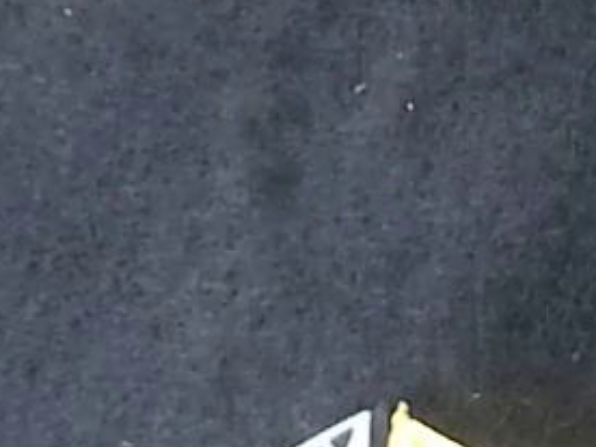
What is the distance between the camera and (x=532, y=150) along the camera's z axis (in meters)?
0.138

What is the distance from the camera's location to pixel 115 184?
0.477ft

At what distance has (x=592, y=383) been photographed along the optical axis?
13.2 centimetres

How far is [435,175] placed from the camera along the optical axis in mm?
140

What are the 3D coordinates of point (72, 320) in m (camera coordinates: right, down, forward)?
(-0.031, 0.014, 0.143)

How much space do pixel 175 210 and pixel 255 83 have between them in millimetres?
22

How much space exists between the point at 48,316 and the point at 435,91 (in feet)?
0.208

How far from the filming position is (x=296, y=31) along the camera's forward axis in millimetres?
145

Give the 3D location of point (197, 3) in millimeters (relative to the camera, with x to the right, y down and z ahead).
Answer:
(-14, -32, 148)

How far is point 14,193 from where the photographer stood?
5.79 inches

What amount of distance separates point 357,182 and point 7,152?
5.0cm

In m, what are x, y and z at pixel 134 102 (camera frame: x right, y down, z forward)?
(-0.023, -0.017, 0.147)

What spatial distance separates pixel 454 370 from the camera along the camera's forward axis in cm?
13.5

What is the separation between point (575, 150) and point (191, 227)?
56mm

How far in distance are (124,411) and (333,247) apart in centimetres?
3.7

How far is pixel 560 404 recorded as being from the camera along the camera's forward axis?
0.435ft

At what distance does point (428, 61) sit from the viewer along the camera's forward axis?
142 mm
